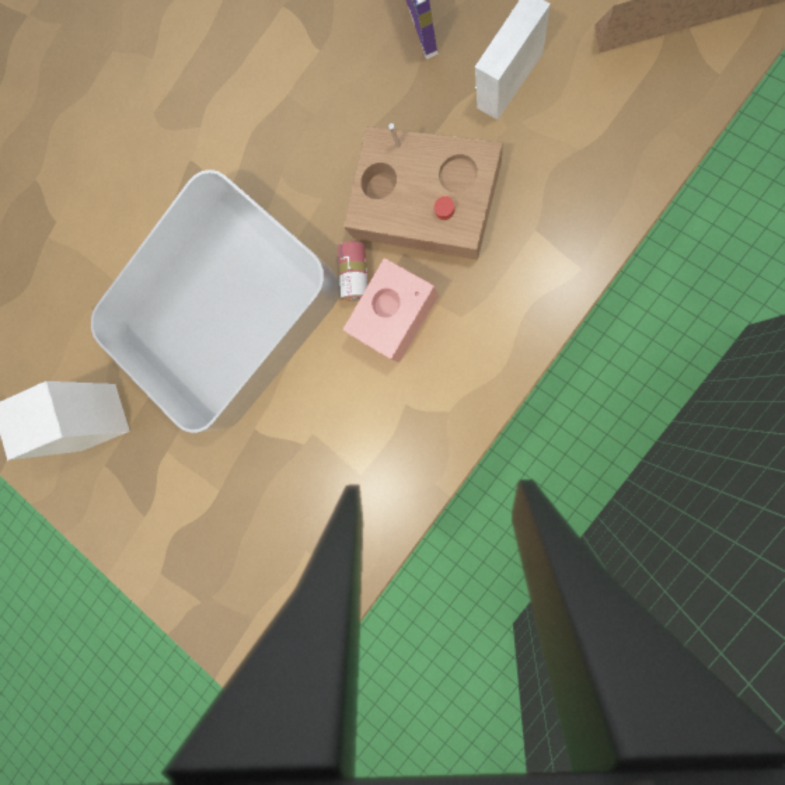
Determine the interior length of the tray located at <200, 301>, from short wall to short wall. around 201mm
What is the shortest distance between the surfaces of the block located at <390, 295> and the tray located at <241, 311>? around 34mm
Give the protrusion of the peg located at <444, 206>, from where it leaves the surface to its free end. around 9mm
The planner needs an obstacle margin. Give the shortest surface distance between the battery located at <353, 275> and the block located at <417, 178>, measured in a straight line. around 8mm
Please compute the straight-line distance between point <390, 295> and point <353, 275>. around 40mm
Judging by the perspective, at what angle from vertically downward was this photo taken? around 12 deg
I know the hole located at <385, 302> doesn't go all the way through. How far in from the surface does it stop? around 14mm
